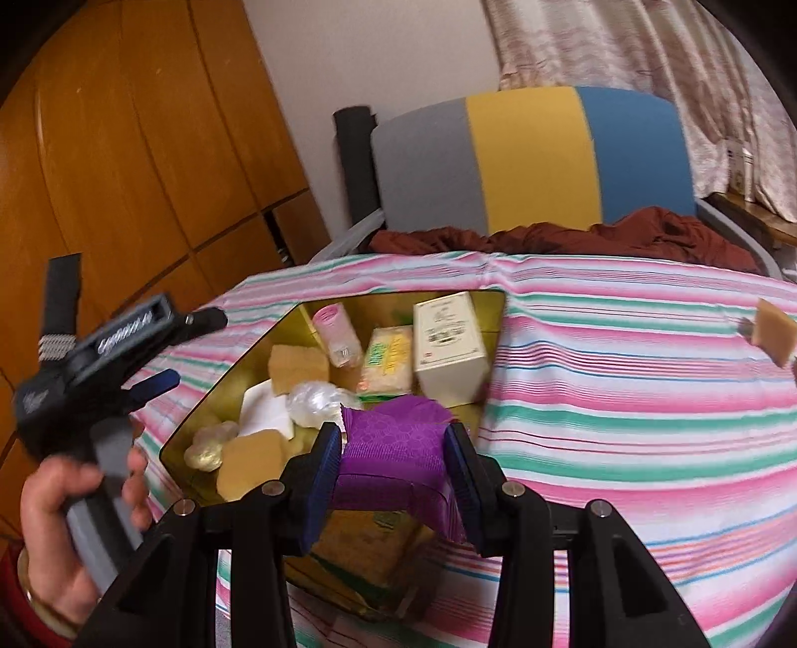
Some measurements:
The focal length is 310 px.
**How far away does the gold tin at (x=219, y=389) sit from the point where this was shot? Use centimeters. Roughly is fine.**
30cm

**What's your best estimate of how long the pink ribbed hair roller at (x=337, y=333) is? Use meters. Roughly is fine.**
0.07m

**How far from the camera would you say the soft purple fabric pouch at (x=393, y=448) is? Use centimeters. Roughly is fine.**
12cm

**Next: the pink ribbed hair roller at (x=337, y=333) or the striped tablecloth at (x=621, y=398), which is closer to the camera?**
The striped tablecloth

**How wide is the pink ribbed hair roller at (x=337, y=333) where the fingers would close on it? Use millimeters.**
37mm

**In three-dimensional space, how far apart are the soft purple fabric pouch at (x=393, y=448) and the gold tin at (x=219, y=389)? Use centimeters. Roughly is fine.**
26cm

